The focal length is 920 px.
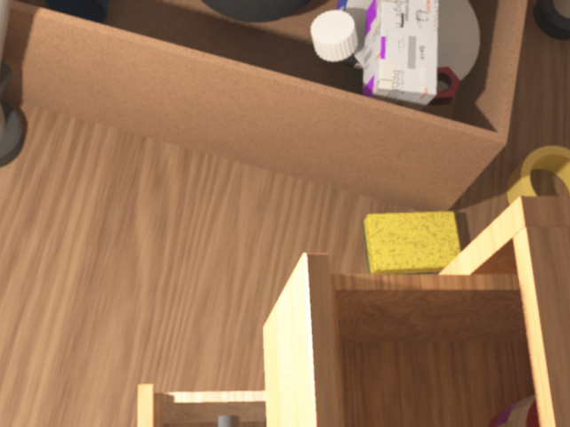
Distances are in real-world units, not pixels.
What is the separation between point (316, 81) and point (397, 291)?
2.589 feet

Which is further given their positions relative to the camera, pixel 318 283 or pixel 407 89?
pixel 407 89

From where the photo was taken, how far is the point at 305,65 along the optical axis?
122.9cm

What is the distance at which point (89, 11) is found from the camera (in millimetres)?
1200

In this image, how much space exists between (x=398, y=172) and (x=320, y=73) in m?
0.211

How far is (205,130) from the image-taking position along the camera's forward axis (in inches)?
43.56

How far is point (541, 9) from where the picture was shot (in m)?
1.290

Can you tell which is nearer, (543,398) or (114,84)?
(543,398)

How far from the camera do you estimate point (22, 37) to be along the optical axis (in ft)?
3.278

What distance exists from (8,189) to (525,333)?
0.733 metres

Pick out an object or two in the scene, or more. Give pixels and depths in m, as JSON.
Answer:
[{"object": "sponge", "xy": [411, 242], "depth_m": 1.132}, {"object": "cap", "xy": [334, 36], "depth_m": 1.033}, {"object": "box", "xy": [401, 52], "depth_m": 0.996}]

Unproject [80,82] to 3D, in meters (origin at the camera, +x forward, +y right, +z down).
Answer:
(1.064, -0.238, -0.153)

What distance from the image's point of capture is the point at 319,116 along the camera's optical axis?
1015 mm

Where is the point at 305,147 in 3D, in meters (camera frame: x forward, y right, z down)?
(1.089, 0.024, -0.079)

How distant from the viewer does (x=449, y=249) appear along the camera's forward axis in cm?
113.6

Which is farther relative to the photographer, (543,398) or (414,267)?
(414,267)

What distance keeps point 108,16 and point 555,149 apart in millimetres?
608

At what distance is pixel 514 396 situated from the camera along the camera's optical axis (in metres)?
0.573
